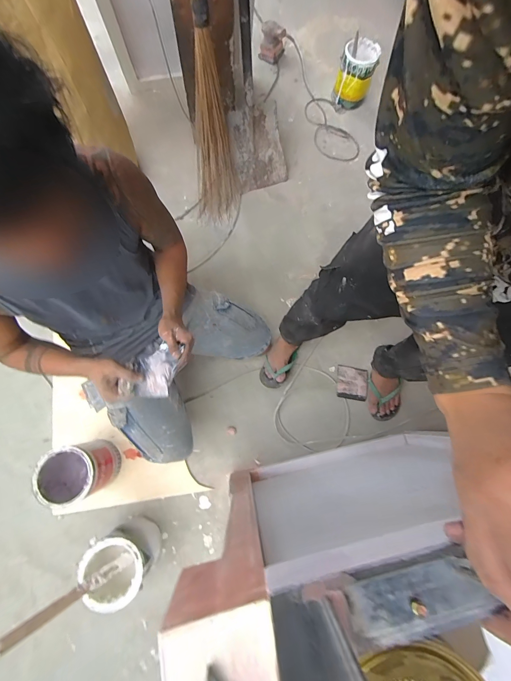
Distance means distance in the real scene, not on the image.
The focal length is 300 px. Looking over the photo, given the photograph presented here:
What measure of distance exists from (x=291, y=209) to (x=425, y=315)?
1.186 metres

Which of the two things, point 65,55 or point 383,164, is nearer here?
point 383,164

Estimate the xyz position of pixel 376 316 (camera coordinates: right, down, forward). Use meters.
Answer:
(0.267, -0.053, 0.669)

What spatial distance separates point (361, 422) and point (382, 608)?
0.851 metres

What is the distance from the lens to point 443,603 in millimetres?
256

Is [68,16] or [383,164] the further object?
[68,16]

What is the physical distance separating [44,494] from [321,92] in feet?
6.438

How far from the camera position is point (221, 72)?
1083mm

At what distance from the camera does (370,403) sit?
1.079 m

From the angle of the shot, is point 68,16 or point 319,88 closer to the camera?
point 68,16

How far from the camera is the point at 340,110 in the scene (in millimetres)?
1431

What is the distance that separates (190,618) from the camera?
0.878 feet

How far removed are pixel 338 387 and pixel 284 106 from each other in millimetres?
1343

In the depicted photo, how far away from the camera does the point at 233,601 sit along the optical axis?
0.910 ft

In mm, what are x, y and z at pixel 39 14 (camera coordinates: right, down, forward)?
(-537, -812, 750)

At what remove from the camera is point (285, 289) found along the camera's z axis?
3.999ft

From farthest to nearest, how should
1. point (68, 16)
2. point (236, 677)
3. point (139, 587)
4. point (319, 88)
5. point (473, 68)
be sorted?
point (319, 88)
point (68, 16)
point (139, 587)
point (236, 677)
point (473, 68)

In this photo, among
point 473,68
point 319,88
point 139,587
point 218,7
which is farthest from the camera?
point 319,88

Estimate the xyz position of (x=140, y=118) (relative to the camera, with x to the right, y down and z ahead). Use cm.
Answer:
(-54.5, -105.2, 142.7)

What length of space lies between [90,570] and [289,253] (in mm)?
1231

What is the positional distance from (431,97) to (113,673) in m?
1.366

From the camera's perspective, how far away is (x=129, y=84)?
1371 mm

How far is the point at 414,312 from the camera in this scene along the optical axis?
29.4 cm
